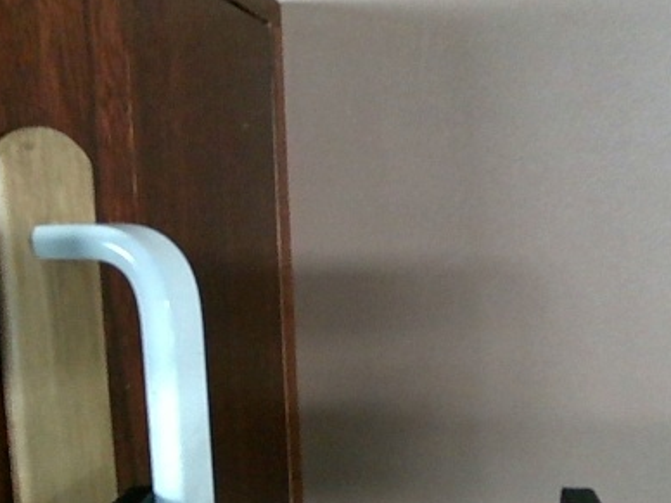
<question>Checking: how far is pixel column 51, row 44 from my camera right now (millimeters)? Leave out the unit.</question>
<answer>177</answer>
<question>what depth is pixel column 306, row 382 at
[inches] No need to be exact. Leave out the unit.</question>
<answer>12</answer>
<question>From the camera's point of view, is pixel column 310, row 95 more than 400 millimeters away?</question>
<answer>No.</answer>
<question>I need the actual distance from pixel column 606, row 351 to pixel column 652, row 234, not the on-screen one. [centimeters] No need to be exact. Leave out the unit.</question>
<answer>5</answer>
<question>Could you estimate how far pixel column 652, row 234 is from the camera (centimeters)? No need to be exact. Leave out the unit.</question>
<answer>25</answer>
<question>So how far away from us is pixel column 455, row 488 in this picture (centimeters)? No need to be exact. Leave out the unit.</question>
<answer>28</answer>
